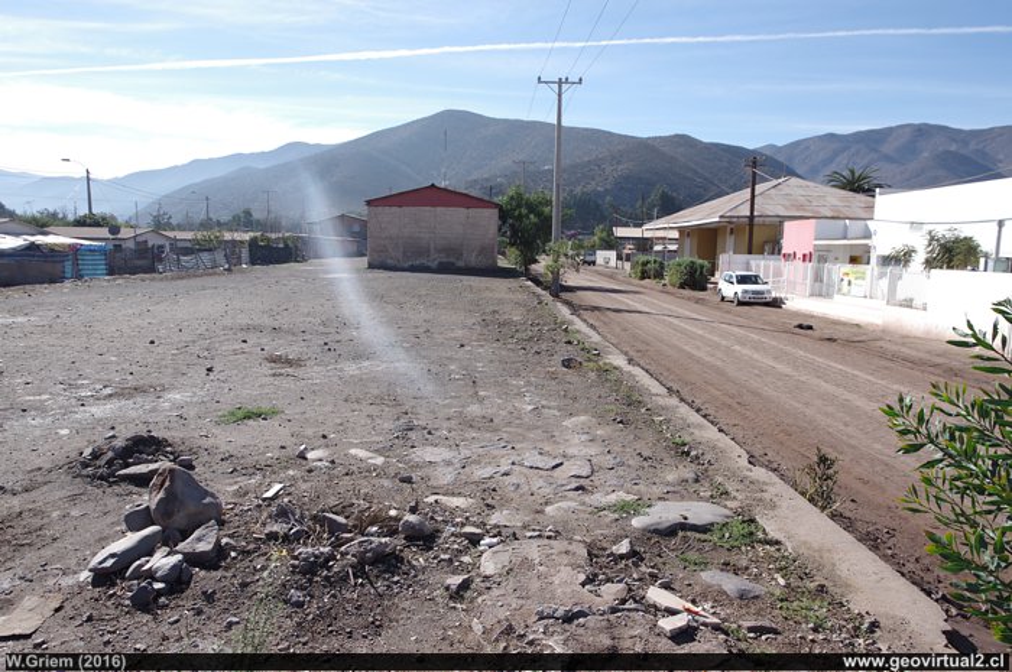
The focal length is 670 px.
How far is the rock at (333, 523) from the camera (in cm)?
409.0
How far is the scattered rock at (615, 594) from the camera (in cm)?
344.5
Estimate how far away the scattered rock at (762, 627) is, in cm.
295.5
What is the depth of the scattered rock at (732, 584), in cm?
332.2
